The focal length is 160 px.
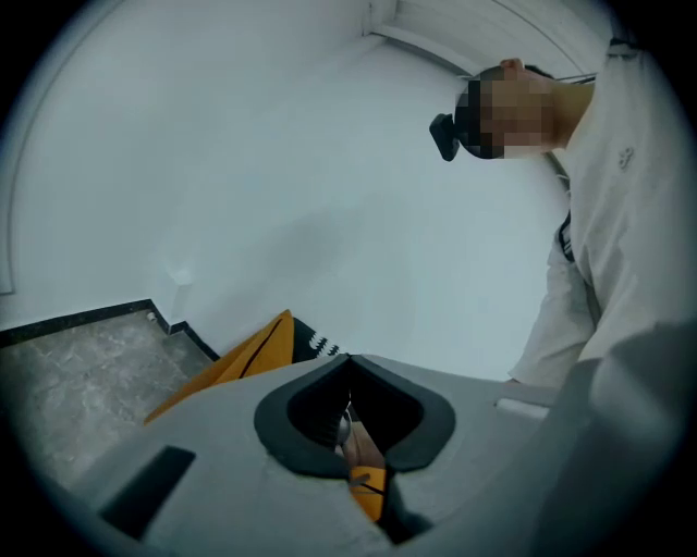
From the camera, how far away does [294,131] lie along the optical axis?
2.359 ft

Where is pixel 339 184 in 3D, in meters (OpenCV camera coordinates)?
(-0.049, -0.456, 0.749)

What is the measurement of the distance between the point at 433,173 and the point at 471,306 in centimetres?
76.1

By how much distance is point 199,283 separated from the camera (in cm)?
78.5

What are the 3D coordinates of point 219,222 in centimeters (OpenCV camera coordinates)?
(-72.6, -30.4, 75.8)

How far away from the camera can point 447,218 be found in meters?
0.762

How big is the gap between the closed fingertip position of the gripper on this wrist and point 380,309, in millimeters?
711

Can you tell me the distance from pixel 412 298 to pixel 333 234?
500mm

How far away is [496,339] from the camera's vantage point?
818mm

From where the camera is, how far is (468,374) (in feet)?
2.739

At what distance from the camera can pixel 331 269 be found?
0.781 m

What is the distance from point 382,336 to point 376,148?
0.990m

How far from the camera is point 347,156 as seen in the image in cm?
73.7

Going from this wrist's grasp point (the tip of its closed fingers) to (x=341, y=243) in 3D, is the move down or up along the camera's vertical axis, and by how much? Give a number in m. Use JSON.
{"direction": "up", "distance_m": 0.213}

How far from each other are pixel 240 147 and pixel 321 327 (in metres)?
1.148

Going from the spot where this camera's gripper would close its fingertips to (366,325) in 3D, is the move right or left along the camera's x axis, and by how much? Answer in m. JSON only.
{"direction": "right", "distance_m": 0.078}

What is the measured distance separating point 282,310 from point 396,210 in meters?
0.761

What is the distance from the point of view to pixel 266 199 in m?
0.752

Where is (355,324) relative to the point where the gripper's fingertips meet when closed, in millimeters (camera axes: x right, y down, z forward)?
(24, 188, 692)

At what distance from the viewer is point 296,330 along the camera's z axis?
29.66 inches

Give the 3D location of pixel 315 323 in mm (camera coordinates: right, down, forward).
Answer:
(-170, 237, 800)

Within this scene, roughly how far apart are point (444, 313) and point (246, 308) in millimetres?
1063
